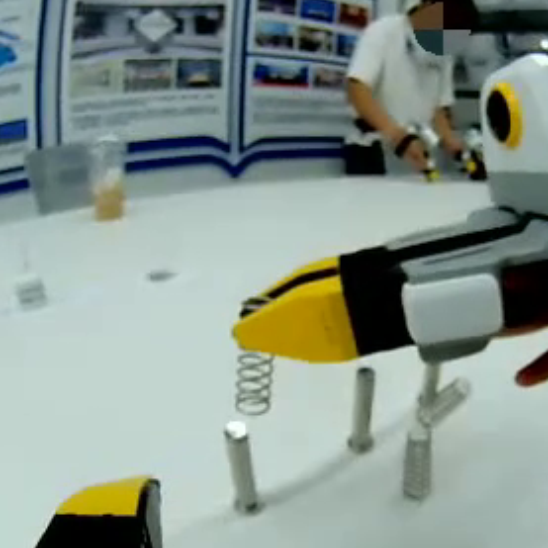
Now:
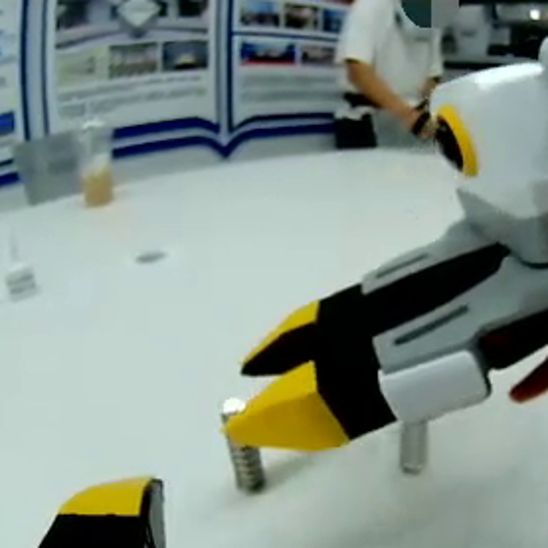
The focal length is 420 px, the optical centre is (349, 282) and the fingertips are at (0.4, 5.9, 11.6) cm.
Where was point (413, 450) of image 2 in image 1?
[416, 475]
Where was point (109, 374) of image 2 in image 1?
[116, 389]
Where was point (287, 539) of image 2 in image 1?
out of view
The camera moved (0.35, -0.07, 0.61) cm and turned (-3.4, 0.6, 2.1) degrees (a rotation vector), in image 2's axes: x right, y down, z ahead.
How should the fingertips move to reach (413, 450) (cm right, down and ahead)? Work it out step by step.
Match in image 1: (416, 475)
Lens distortion: too large to triangulate
Estimated depth ≈ 22.1 cm
Right of the camera ≈ 3.6 cm
Down from the camera ≈ 9.4 cm
Offset = (right, down, depth) - fingertips = (3.6, 9.4, 22.1) - (0.4, 5.9, 11.6) = (3.2, 3.5, 10.5) cm
Would the fingertips close on that exact spot? no
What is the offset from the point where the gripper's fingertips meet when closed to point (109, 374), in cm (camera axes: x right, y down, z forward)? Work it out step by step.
Match in image 1: (116, 389)
Lens distortion: too large to triangulate
Estimated depth ≈ 27.9 cm
Right of the camera ≈ -18.4 cm
Down from the camera ≈ 7.1 cm
Offset = (right, down, depth) - fingertips = (-18.4, 7.1, 27.9) - (0.4, 5.9, 11.6) = (-18.8, 1.2, 16.3) cm
Would the fingertips close on that exact spot? no
